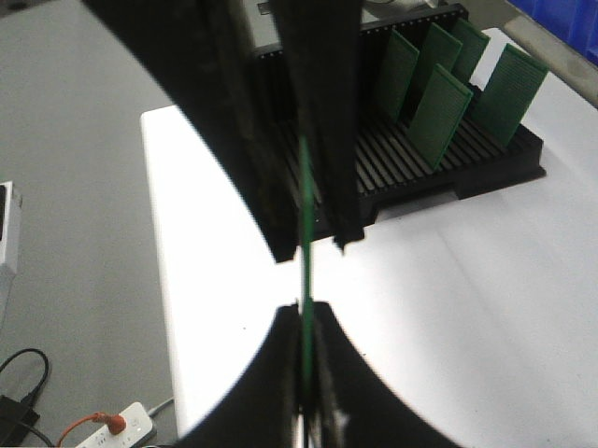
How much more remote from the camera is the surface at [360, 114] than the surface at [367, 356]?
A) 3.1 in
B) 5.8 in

B

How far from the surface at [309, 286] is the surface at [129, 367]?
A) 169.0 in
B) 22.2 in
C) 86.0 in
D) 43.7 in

D

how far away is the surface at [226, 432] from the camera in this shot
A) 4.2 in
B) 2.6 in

B

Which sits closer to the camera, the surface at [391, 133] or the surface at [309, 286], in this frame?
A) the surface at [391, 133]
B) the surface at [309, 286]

B

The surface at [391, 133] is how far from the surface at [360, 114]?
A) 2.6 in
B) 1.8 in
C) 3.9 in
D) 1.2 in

B

